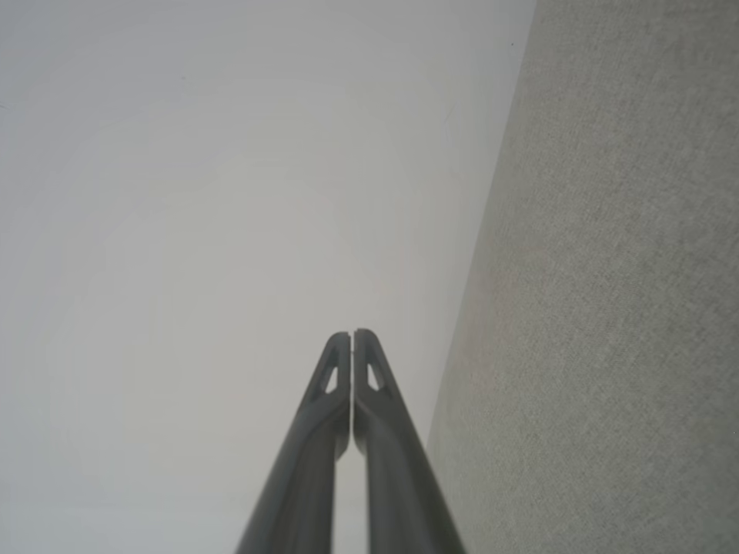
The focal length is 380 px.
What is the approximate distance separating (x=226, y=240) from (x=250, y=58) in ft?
0.765

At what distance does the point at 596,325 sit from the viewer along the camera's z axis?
20.6 cm

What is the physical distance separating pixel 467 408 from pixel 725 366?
0.977 feet

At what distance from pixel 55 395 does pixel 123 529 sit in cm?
35.1

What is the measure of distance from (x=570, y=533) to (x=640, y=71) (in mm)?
249

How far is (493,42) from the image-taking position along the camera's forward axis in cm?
46.8

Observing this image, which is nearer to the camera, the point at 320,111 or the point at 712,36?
the point at 712,36

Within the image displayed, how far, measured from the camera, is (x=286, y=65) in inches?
17.52

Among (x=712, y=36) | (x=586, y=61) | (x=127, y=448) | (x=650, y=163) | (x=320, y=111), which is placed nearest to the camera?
(x=712, y=36)

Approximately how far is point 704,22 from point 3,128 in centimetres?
63.6

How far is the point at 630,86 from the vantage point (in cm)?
18.9

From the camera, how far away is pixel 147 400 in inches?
24.08

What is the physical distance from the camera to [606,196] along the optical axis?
0.203 m

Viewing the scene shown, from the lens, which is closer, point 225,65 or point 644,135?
point 644,135

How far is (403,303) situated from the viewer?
597 mm

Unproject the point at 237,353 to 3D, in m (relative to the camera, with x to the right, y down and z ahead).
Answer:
(-0.213, 0.125, 0.600)

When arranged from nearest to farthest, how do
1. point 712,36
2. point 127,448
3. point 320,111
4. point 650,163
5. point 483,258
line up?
1. point 712,36
2. point 650,163
3. point 483,258
4. point 320,111
5. point 127,448

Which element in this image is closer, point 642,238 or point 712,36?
point 712,36

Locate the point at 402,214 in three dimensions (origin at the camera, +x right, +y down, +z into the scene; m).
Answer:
(0.046, -0.088, 0.537)

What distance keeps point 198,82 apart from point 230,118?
5.3cm

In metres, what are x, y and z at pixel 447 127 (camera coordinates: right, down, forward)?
(0.101, -0.194, 0.498)

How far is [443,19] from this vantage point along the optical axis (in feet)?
1.475

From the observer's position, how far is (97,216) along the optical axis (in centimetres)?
47.6
